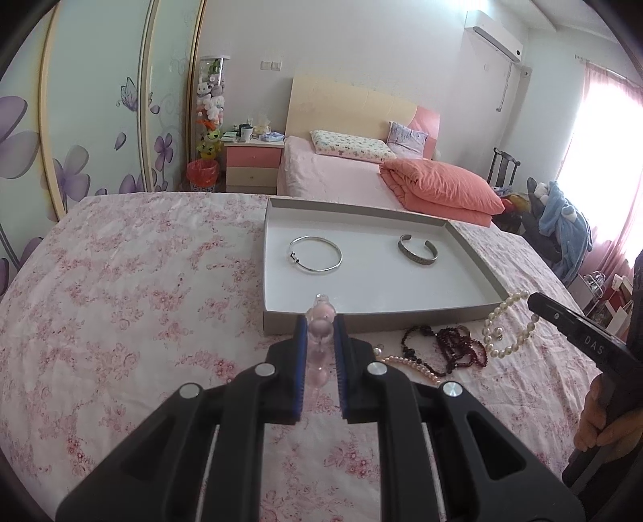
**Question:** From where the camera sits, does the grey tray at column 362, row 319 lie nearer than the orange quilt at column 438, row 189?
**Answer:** yes

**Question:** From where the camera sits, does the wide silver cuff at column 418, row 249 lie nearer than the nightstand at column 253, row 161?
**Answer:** yes

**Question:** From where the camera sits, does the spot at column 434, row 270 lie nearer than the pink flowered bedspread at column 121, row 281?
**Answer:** no

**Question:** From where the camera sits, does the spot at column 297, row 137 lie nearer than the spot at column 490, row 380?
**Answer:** no

